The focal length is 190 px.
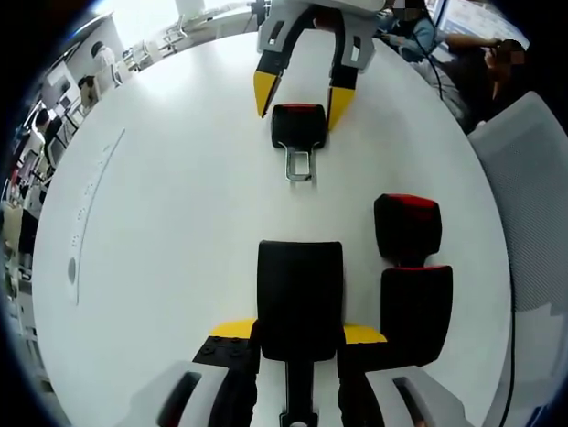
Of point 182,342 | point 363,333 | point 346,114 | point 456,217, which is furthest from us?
point 346,114

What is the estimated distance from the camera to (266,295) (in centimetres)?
10.0

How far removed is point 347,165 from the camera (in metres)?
0.16

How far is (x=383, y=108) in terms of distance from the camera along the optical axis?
0.20 m

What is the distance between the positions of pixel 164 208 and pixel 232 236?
0.263 feet

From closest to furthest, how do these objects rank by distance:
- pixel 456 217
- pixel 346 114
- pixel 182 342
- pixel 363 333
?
pixel 363 333, pixel 182 342, pixel 456 217, pixel 346 114

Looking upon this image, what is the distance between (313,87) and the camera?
21.7cm

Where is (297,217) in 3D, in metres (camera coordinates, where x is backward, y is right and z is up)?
(-0.148, 0.010, -0.003)

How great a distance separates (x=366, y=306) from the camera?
119 millimetres

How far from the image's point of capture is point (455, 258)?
0.12 m

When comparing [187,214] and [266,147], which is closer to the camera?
[187,214]

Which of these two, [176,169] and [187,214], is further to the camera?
[176,169]

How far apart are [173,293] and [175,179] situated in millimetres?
109

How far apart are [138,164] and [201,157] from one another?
10.1 cm

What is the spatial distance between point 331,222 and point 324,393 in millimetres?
136

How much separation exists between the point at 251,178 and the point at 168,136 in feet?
0.46

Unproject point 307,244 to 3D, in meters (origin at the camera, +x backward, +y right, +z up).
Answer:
(-0.109, 0.014, -0.017)

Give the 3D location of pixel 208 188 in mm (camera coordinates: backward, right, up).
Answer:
(-163, -67, 23)

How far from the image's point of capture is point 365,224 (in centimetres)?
14.2

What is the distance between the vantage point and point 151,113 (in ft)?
0.77

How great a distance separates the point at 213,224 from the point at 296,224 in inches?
2.64

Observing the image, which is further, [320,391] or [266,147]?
[266,147]

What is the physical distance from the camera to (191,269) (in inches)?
5.39
